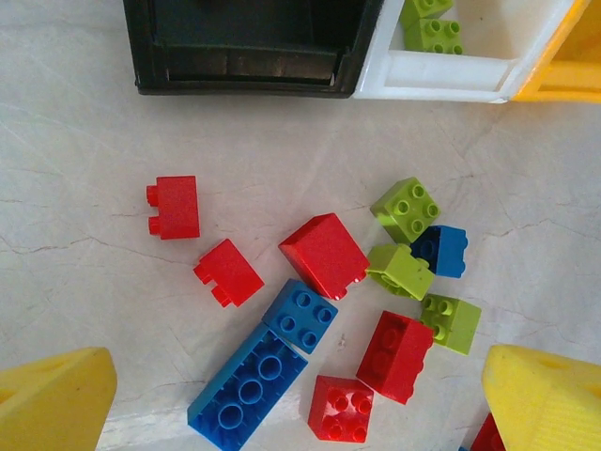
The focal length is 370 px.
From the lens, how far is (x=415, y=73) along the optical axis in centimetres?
22.0

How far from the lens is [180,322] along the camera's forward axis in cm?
21.1

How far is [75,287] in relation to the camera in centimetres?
19.6

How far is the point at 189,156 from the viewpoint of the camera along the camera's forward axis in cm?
21.7

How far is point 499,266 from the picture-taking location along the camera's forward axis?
28.3 centimetres

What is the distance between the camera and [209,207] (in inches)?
8.64

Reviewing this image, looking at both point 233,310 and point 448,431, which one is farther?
point 448,431

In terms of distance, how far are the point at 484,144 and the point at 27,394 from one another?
12.11 inches

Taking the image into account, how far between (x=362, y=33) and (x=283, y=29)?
6.7cm

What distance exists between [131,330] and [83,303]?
1.15 inches

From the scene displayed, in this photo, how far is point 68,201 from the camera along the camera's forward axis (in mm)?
197

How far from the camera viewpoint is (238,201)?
0.23 meters

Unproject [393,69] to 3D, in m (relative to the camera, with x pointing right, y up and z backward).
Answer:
(0.058, 0.092, -0.214)

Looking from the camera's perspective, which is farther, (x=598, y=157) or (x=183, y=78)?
(x=598, y=157)

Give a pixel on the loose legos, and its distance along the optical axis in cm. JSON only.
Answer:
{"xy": [325, 254], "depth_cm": 20.6}

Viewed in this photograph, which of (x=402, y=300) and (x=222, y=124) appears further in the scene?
(x=402, y=300)

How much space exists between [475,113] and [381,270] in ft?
0.51

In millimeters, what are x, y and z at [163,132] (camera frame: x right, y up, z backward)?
(-76, 55, -214)
